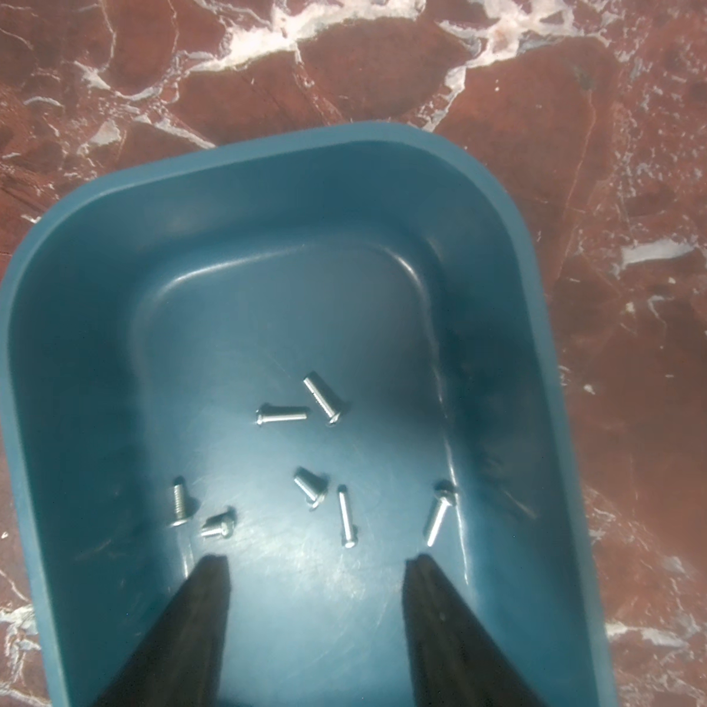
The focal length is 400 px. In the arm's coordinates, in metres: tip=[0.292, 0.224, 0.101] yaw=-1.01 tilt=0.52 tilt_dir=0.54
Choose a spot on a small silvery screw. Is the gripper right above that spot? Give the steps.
Small silvery screw: at (342, 489)
Spot straight below the gripper: (314, 478)
Offset right in the picture ~ 0.013 m
Offset up in the picture ~ -0.004 m
Picture right, in the arm's axes = (cos(yaw), sin(yaw)) = (cos(-1.01), sin(-1.01)) = (0.532, -0.847)
Picture up, in the arm's axes = (-sin(yaw), cos(yaw)) = (0.847, 0.532)
Move = offset right * picture right + offset up * picture up = 0.013 * (0.532, -0.847) + (-0.004) * (0.847, 0.532) = (0.004, -0.013) m
Goal = tip + move = (0.292, 0.224) + (0.004, -0.013) = (0.296, 0.211) m
Distance to move = sqrt(0.004**2 + (-0.013)**2) = 0.014 m
Lined up (within 0.02 m)? 0.014 < 0.02, so yes
